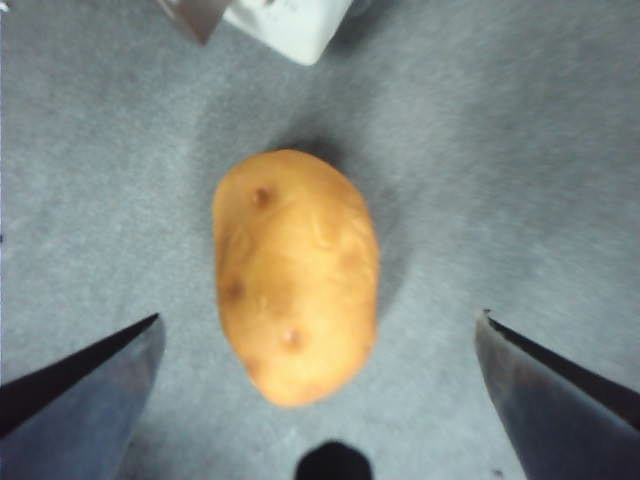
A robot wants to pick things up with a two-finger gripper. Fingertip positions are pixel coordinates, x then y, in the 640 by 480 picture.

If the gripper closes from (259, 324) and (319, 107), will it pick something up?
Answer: No

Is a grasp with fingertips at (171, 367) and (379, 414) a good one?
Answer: No

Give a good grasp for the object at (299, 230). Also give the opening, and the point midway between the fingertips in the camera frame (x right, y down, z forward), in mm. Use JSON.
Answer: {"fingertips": [[184, 278], [402, 251]], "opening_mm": 81, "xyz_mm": [-12, 10, 168]}

